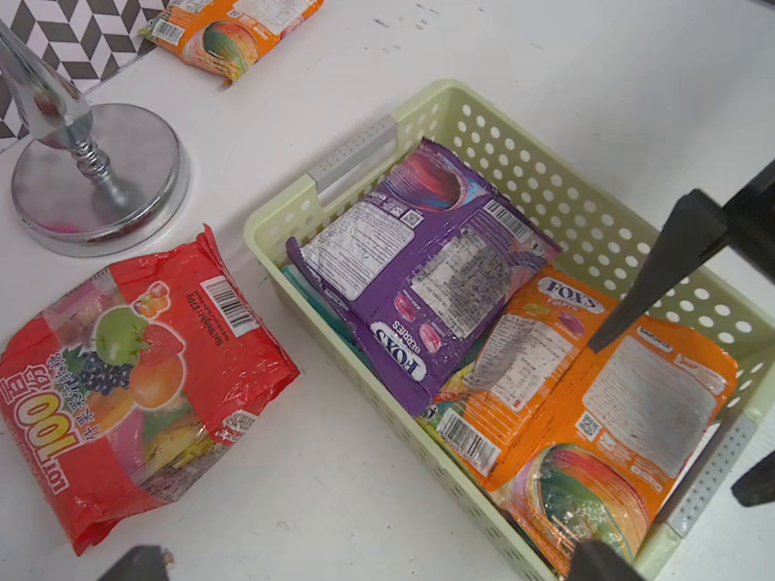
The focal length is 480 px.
**Given the red fruit-printed bag @ (144, 372), is the purple packet left or right of it in the image?
(A) right
(B) left**
A

**Fingers open to 30 centimeters. Is the purple packet narrow enough for them?
(A) Yes
(B) No**
A

**From the camera's view, to reach the pale green basket @ (607, 238), which way must the red fruit-printed bag @ (144, 372) travel horizontally?
(A) right
(B) left**
A

**Relative to the photo, should the purple packet be pushed down or up so it arrives at the red fruit-printed bag @ (144, 372)?
(A) down
(B) up**
A

**The red fruit-printed bag @ (144, 372) remains still. In the picture, must the pale green basket @ (607, 238) travel down or up to get to it?
(A) down
(B) up**
A

